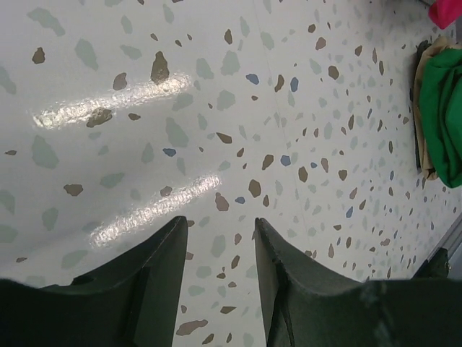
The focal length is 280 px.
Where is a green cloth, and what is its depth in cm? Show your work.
Pixel: (440, 103)
Edge pixels: (440, 53), (440, 178)
Size in pixels = 178 - 53 = 125 px
True size ~ 19.5 cm
Depth = focal length * true size / size in pixels = 280 * 19.5 / 125 = 43.7 cm
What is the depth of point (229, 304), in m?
0.275
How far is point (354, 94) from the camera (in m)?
0.364
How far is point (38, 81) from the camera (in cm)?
17.2
